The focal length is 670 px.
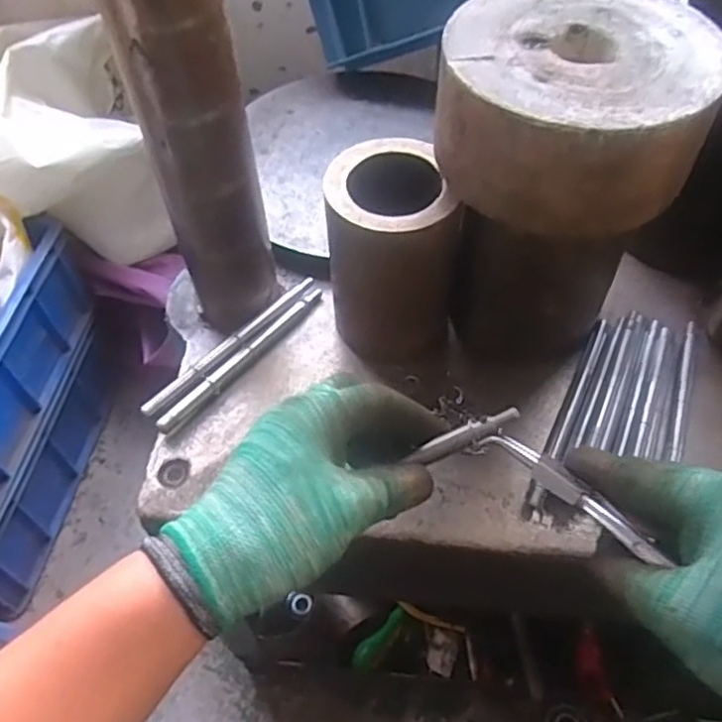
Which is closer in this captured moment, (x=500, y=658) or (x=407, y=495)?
(x=407, y=495)

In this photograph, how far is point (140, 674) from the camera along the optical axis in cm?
29.0

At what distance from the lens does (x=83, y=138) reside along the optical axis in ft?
2.57

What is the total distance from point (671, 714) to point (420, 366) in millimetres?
549

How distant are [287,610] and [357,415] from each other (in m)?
0.54

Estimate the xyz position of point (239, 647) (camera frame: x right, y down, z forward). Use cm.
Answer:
(-14.3, 33.6, 78.6)

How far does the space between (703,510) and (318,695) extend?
1.992 ft

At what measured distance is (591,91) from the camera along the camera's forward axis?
0.33 meters

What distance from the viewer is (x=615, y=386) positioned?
0.47 meters

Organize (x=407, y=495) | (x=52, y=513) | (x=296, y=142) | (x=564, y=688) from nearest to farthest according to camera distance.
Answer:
(x=407, y=495) < (x=296, y=142) < (x=564, y=688) < (x=52, y=513)

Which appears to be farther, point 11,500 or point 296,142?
point 11,500

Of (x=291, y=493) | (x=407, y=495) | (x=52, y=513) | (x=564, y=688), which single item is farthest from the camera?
(x=52, y=513)

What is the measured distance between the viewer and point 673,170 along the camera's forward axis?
1.147 ft

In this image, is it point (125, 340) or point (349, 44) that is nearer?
point (349, 44)

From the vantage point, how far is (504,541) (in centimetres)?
42.2

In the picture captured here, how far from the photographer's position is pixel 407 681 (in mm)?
764

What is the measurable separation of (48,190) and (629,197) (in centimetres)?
68.1

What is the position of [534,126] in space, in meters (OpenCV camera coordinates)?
(0.082, -0.111, 0.317)

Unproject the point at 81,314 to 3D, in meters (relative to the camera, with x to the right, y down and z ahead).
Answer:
(-0.372, -0.061, 0.891)

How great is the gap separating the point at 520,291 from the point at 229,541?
0.26 meters

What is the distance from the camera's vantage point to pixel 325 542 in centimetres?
30.7

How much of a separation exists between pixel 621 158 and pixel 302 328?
0.900 feet

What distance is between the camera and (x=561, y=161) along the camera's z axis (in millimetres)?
324
